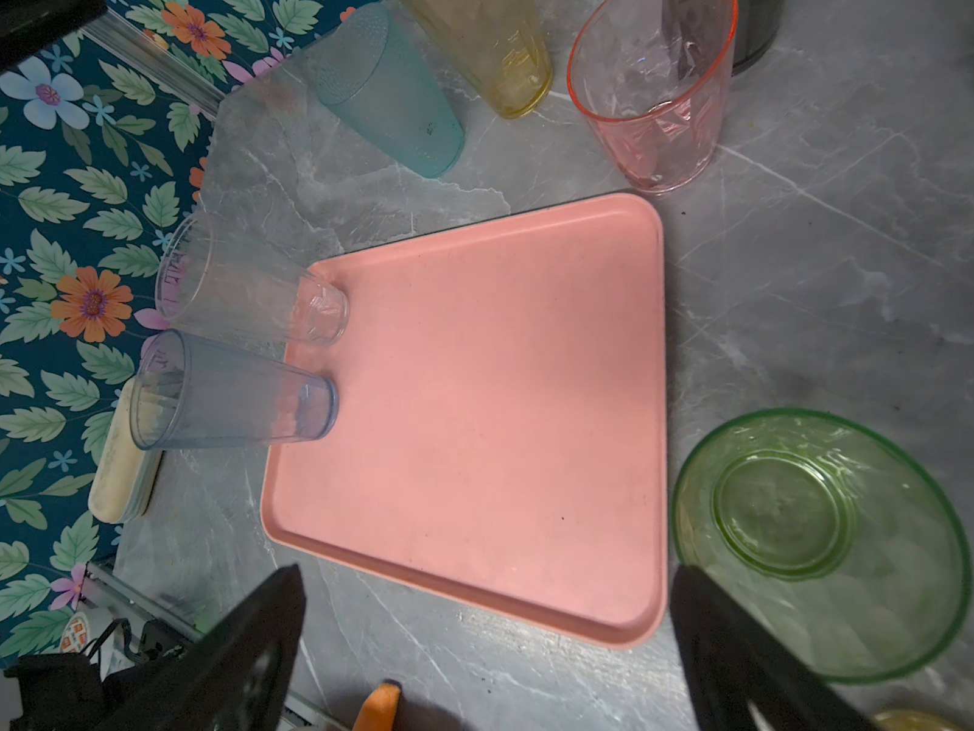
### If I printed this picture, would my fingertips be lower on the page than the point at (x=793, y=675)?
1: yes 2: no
2

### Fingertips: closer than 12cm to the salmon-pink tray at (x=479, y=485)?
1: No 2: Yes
1

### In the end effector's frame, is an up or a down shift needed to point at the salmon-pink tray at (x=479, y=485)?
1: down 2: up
1

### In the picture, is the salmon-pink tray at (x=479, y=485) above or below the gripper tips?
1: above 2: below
1

